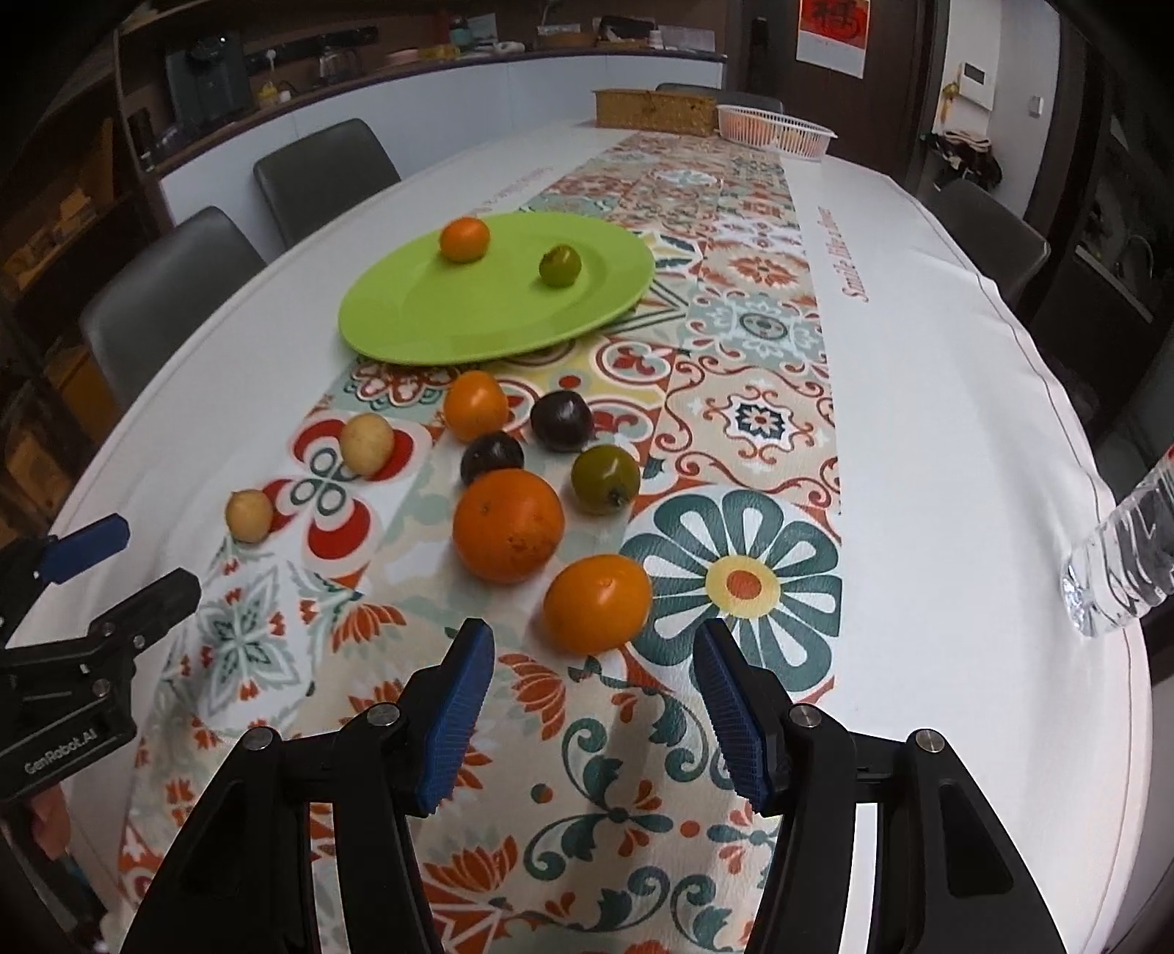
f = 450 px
If I pad the canvas so the tan round fruit at pixel (368, 439) ends up centred, which side needs the extra padding, right or left?
Left

Panning which way, left or right, would be a mistake if you want the white basket at pixel (805, 144) centred in the shot?
Left

Which side of the photo is the white basket at pixel (805, 144) on, right or left?
Right

